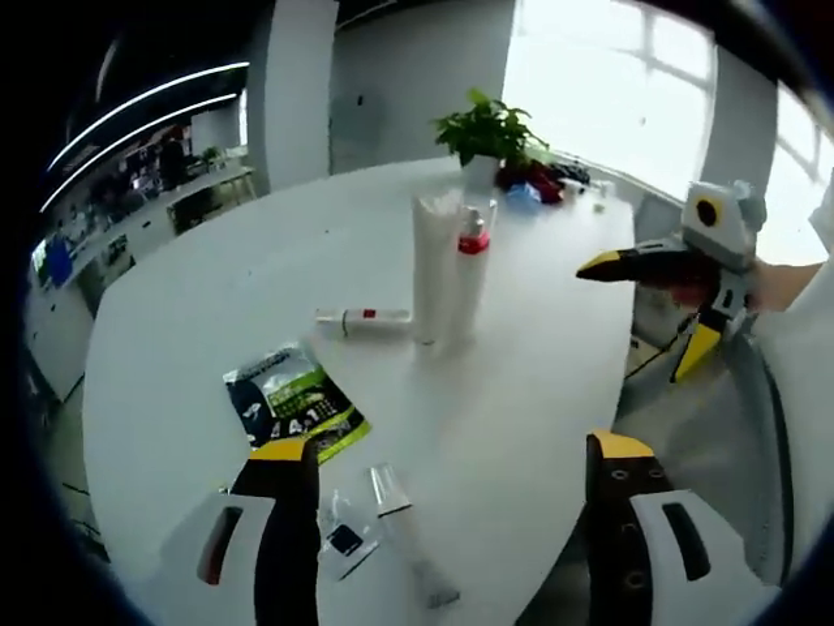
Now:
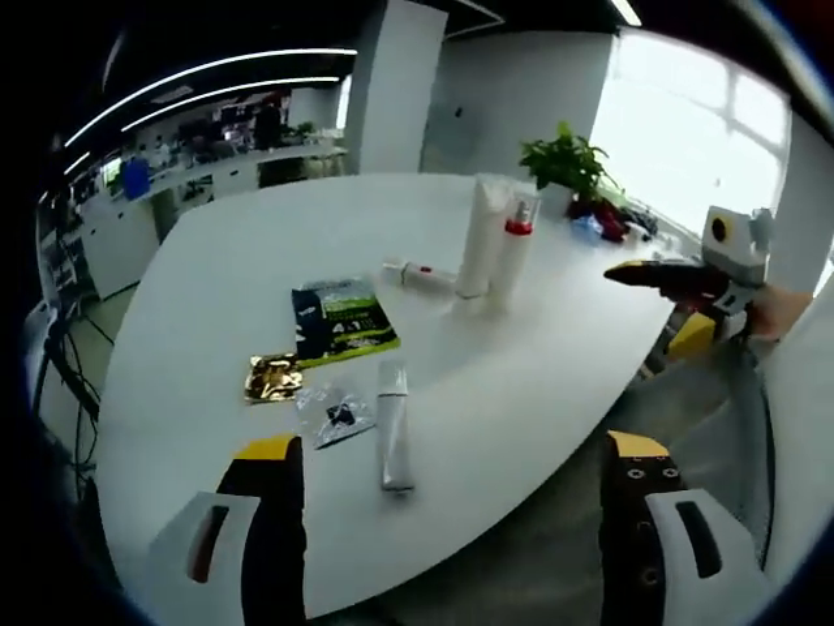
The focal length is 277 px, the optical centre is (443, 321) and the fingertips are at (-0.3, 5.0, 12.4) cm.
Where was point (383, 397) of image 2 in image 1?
[385, 516]
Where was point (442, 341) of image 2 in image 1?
[414, 404]
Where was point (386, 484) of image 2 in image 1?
[430, 602]
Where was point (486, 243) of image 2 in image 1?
[442, 277]
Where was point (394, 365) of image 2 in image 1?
[380, 470]
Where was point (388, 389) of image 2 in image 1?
[388, 505]
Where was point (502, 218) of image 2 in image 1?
[454, 238]
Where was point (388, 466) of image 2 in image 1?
[424, 589]
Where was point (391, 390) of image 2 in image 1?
[391, 506]
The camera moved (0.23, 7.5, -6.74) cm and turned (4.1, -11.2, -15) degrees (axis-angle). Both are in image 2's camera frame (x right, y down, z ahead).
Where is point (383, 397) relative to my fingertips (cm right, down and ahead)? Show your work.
In image 1: (385, 516)
Lens distortion: too large to triangulate
Depth by eye ≈ 22.6 cm
Right of the camera ≈ -5.1 cm
Down from the camera ≈ 6.4 cm
Offset = (right, down, depth) - fingertips = (-5.1, 6.4, 22.6) - (-0.3, 5.0, 12.4) = (-4.8, 1.4, 10.2) cm
Is that point where the fingertips would close? no
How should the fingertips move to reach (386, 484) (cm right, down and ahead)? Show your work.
In image 1: (430, 602)
Lens distortion: too large to triangulate
Depth by eye ≈ 17.0 cm
Right of the camera ≈ -4.1 cm
Down from the camera ≈ 11.6 cm
Offset = (right, down, depth) - fingertips = (-4.1, 11.6, 17.0) - (-0.3, 5.0, 12.4) = (-3.8, 6.6, 4.6) cm
Is that point where the fingertips would close? no
